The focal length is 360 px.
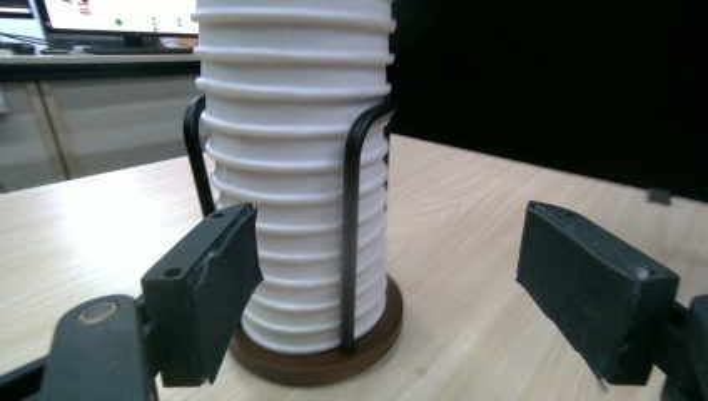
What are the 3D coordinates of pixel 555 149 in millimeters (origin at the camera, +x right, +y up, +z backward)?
(411, 105, -738)

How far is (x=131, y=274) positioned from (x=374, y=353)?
0.19m

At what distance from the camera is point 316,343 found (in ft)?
0.59

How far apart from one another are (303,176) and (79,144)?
4.593ft

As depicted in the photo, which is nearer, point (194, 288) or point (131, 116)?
point (194, 288)

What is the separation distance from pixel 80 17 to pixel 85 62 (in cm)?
39.1

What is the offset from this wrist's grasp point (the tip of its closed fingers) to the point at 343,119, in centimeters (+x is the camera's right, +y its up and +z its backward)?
(-1.4, 4.0, -3.0)

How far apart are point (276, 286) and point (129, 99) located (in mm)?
1384

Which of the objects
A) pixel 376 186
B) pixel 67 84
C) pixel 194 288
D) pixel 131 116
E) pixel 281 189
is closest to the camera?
pixel 194 288

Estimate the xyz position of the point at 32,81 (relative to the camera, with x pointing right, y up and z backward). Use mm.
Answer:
(-938, 350, -1050)

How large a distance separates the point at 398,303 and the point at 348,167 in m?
0.11

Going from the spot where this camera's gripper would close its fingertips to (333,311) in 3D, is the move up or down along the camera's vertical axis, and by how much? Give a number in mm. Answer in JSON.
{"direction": "down", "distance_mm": 46}

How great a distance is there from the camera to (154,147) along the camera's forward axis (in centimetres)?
136.6

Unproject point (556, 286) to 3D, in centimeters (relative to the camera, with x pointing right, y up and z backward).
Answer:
(4.8, -2.0, -8.5)

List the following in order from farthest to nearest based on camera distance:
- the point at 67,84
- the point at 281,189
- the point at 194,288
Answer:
1. the point at 67,84
2. the point at 281,189
3. the point at 194,288

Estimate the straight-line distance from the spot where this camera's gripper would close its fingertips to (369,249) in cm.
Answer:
6.8

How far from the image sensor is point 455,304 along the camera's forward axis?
239 millimetres

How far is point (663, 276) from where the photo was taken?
0.06 metres

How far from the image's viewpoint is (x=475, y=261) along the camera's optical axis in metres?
0.29

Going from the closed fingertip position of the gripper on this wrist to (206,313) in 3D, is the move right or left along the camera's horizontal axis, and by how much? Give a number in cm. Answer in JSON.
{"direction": "left", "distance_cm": 3.8}

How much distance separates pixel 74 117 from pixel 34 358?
1.28 metres

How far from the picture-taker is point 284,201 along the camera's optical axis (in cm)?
14.8

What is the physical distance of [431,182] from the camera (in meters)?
0.45

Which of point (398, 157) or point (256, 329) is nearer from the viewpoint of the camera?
point (256, 329)

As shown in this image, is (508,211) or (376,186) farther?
(508,211)

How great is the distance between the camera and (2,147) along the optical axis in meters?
1.08

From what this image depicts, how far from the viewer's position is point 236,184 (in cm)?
15.4
